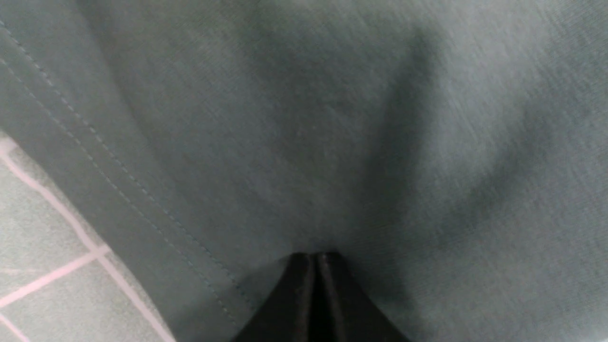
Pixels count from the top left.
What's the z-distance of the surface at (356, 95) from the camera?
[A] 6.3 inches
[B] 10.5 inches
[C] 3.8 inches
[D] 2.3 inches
[C] 3.8 inches
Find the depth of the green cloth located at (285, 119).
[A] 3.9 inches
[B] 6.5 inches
[A] 3.9 inches
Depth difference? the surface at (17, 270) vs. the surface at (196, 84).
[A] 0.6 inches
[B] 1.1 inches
[B] 1.1 inches
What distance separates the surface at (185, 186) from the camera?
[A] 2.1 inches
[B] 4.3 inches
[B] 4.3 inches
